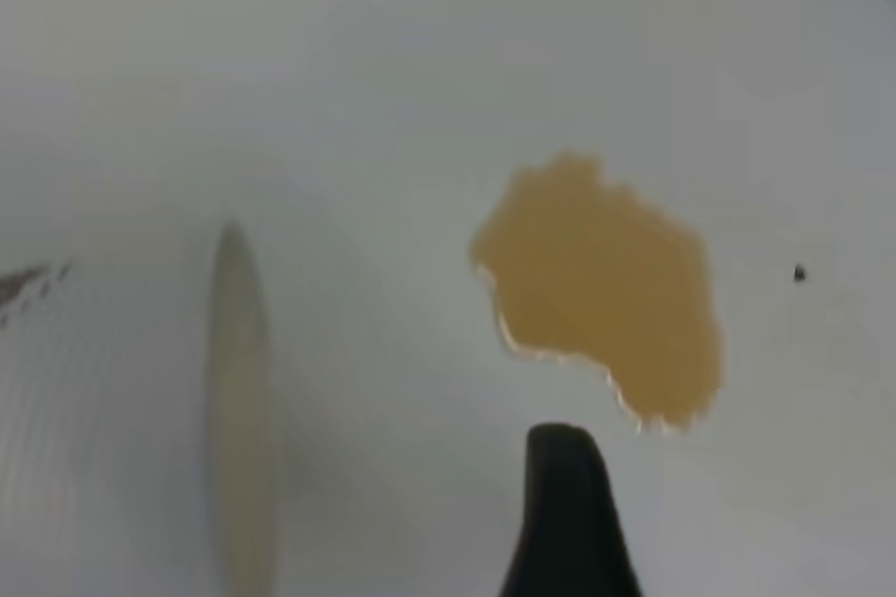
Q: How long is the tea stain at [648, 300] at its longest point, in inches?
A: 3.2
Q: The tea stain at [648, 300] — how wide is it in reality, in inches?
A: 2.2
Q: Camera-to-tea stain at [648, 300] range, in inches?
A: 12.3
